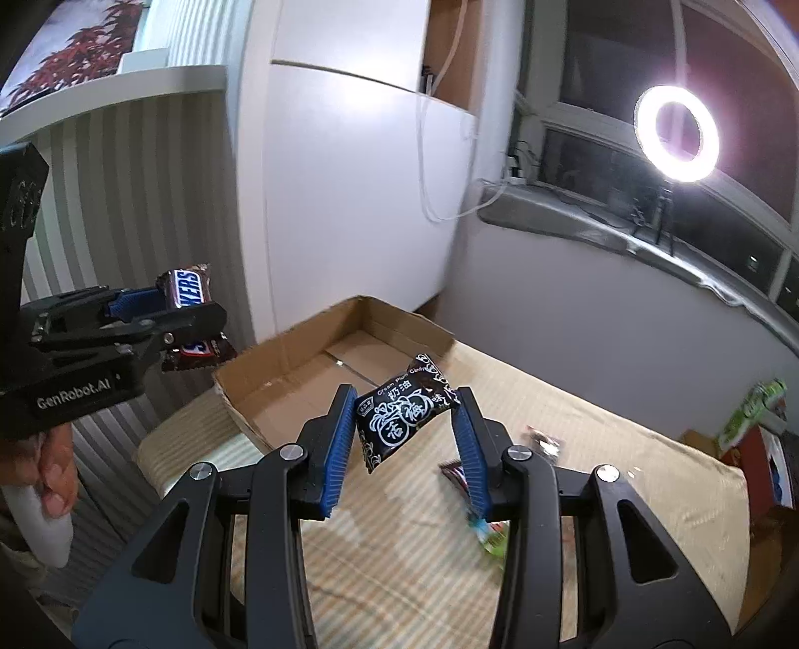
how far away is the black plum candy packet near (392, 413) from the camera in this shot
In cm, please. 10.4 centimeters from the camera.
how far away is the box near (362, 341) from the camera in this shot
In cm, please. 44.4 centimeters from the camera.
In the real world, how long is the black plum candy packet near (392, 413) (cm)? About 3.9 centimeters.
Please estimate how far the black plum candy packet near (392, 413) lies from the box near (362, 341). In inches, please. It comes to 13.6 inches.
